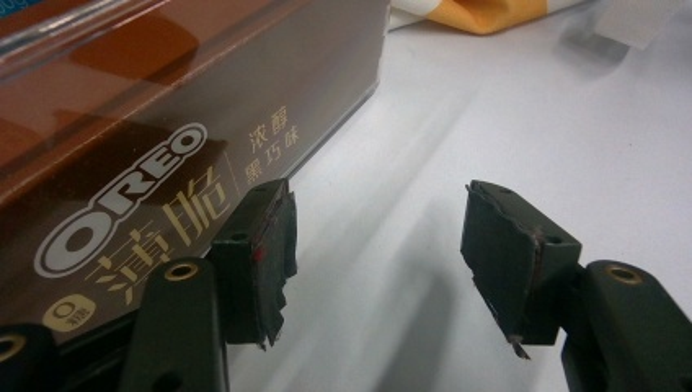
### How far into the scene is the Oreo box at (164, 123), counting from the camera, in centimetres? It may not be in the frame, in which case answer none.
7.2 centimetres

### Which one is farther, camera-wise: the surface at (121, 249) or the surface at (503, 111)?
the surface at (503, 111)

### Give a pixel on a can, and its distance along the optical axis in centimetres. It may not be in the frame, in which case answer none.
none

